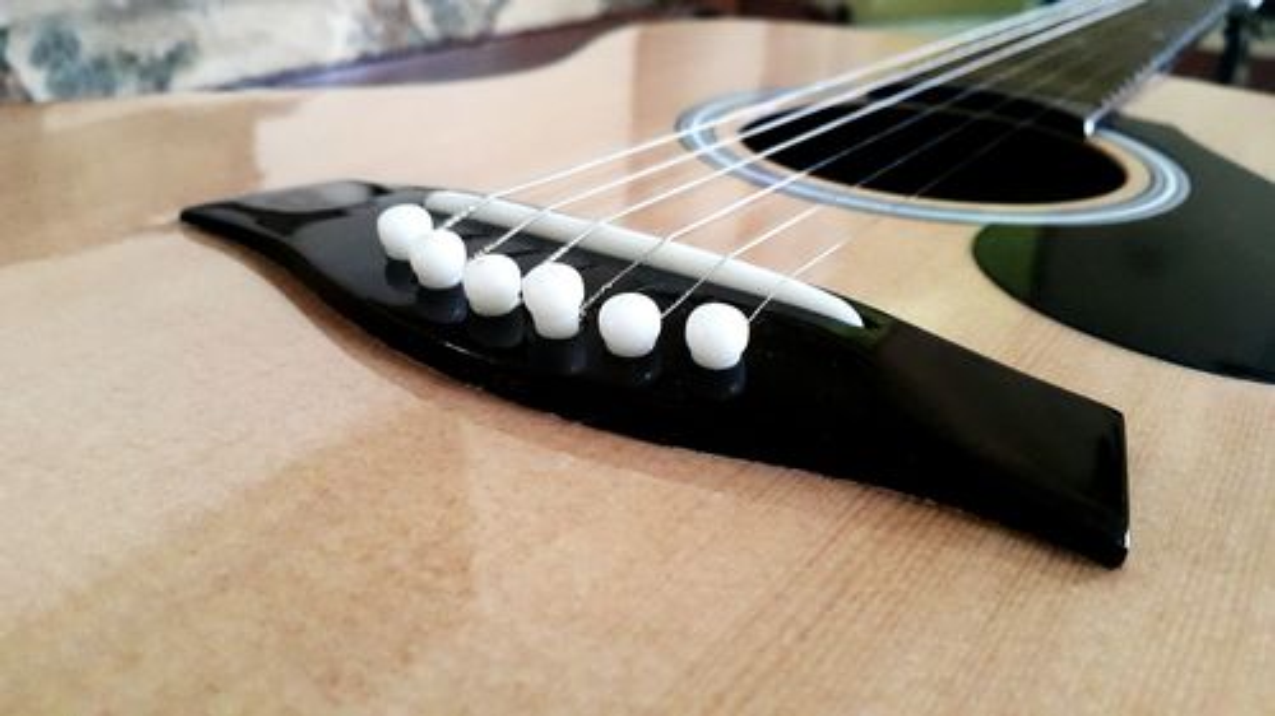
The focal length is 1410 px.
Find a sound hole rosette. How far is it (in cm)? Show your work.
Location: (1113, 207)
Edge pixels: (684, 141), (1179, 202)
Apparent size = √((1179 − 684)² + (202 − 141)²) = 499 px
Real size ≈ 12.1 cm
Distance = focal length × real size / apparent size = 1410 × 12.1 / 499 = 34.2 cm
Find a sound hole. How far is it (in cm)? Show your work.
Location: (949, 151)
Edge pixels: (745, 138), (1123, 169)
Apparent size = √((1123 − 745)² + (169 − 138)²) = 379 px
Real size ≈ 9.8 cm
Distance = focal length × real size / apparent size = 1410 × 9.8 / 379 = 36.5 cm
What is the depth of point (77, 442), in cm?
21.2
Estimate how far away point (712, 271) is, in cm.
24.8
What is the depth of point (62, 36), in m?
0.39
